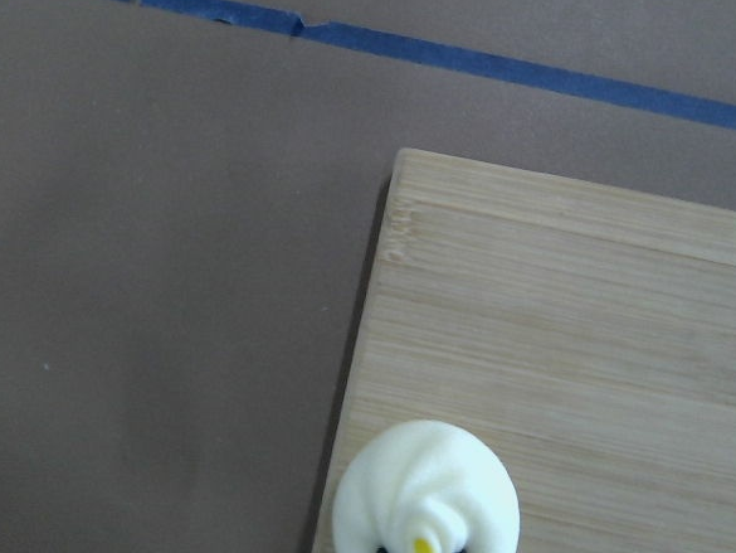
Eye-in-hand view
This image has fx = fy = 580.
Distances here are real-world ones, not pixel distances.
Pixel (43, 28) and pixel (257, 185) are 0.108 metres apart.
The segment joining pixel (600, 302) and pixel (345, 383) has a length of 0.090 metres.
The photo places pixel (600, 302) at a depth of 0.193 metres.
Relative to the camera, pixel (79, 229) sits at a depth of 0.214 metres.
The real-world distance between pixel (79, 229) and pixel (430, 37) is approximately 0.152 metres.
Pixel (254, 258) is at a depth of 0.212 metres.
